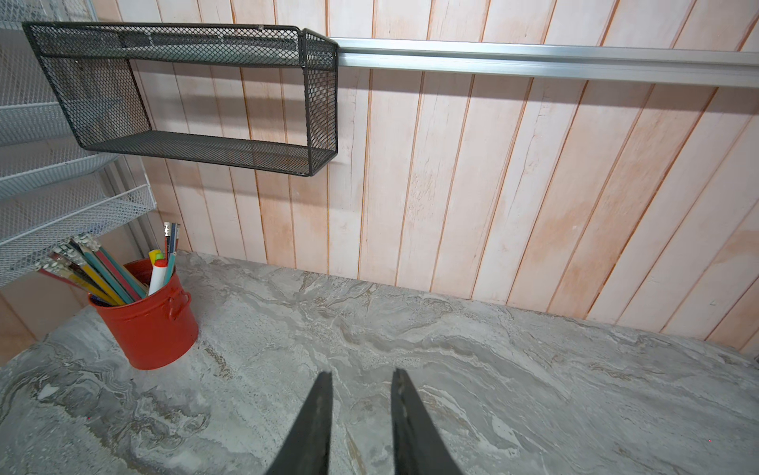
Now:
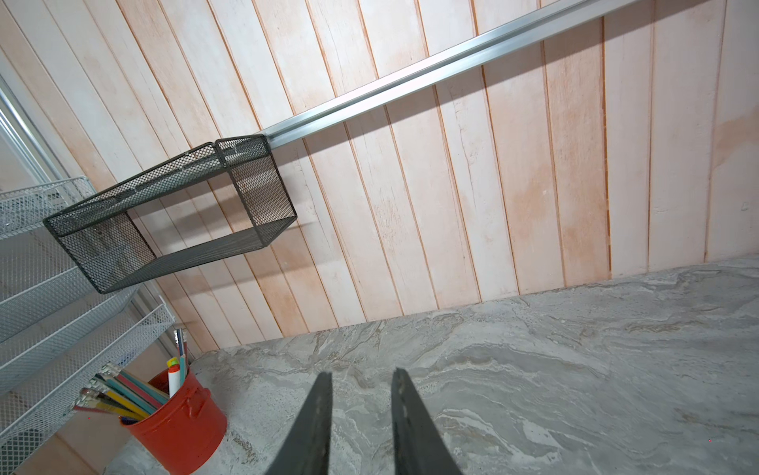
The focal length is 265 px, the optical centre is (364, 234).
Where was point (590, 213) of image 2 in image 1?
[600, 260]
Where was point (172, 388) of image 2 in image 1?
[154, 283]
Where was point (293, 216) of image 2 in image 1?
[335, 151]
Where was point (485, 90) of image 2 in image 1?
[577, 107]
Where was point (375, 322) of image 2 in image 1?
[366, 282]
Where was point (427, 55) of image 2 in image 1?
[542, 41]
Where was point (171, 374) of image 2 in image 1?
[156, 268]
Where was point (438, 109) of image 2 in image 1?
[523, 104]
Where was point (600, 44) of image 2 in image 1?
[699, 112]
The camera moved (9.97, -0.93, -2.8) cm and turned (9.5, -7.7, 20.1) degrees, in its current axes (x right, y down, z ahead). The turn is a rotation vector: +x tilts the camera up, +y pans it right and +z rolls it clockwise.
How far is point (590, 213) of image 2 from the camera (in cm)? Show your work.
In image 1: (600, 260)
Lens distortion: small
Corrected for the turn = (600, 260) rotated by (-9.5, 7.7, -20.1) degrees = (675, 208)
Parallax in x = 675 - 590 = 85 px
Pixels from centre = 675 - 364 = 311 px
Depth = (focal length * move right - pixels from centre * move ahead) / parallax = (265 * 9.97 - 311 * (-2.8)) / 85 = (2642.05 - (-870.8)) / 85 = 3512.85 / 85 = 41.3 cm
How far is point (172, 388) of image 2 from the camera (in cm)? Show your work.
In image 1: (154, 283)
Lens distortion: small, but non-square pixels can throw off triangulation
Depth ≈ 39.3 cm
